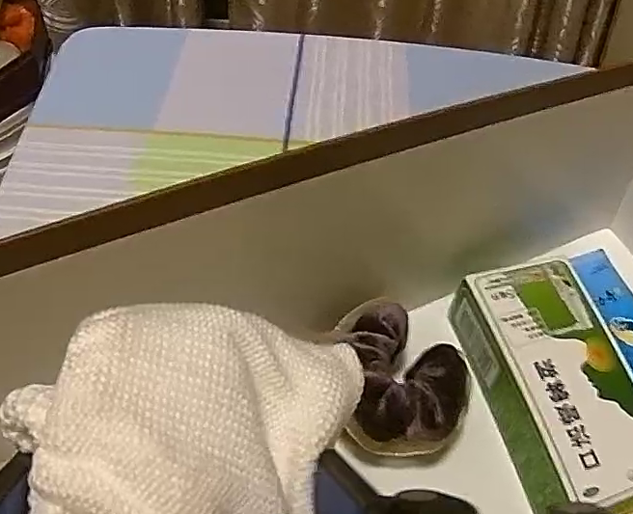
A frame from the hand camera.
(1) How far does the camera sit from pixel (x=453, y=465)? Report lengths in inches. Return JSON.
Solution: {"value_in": 11.0}
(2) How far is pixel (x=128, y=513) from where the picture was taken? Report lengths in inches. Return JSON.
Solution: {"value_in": 4.4}
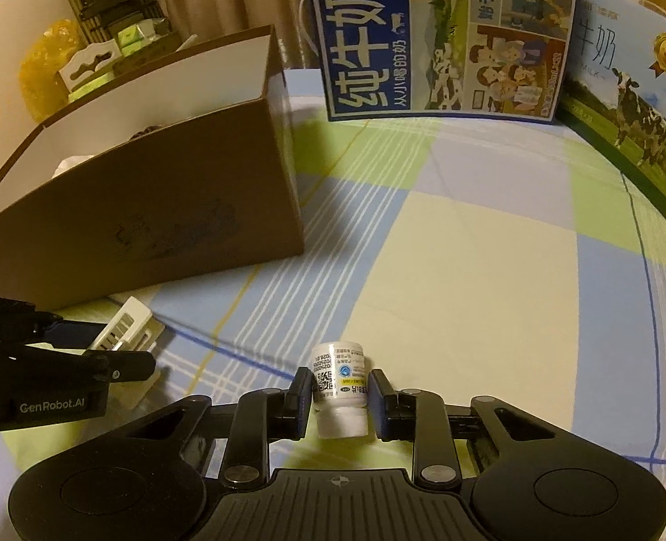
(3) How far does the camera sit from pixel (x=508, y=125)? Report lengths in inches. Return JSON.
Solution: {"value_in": 12.7}
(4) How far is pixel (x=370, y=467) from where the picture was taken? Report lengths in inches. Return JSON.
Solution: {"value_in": 5.8}
